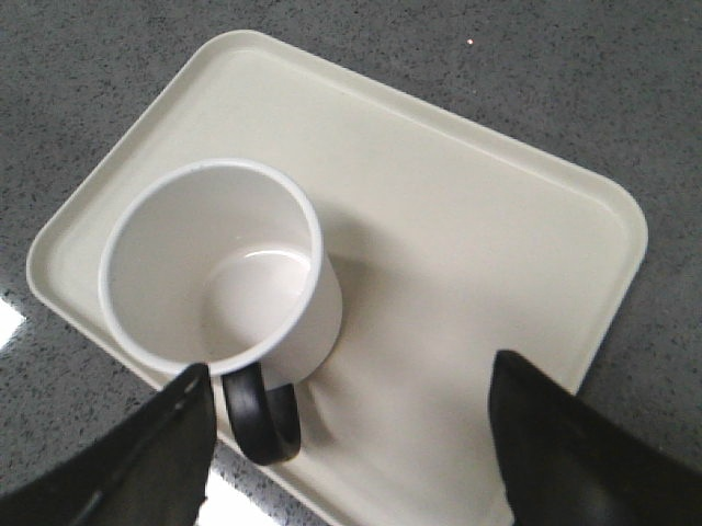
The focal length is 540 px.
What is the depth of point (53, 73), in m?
0.399
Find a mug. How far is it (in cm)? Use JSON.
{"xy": [217, 276], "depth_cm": 31.4}
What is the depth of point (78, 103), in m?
0.384
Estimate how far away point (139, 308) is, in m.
0.249
